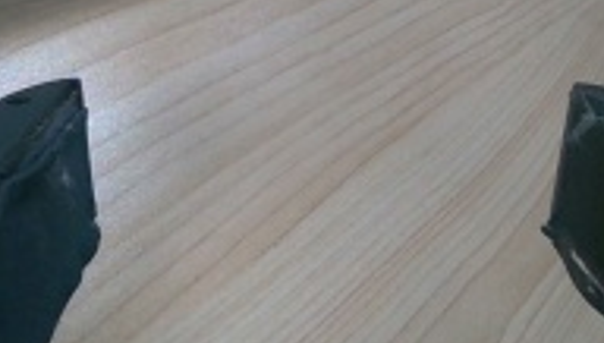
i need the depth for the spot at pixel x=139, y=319 15.4 centimetres
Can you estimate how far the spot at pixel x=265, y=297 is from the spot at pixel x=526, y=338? 9.2 centimetres
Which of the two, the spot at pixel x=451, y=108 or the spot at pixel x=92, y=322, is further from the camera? the spot at pixel x=451, y=108
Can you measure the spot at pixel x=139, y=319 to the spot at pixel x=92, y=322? 1.1 centimetres
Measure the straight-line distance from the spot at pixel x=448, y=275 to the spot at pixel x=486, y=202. 3.6 centimetres
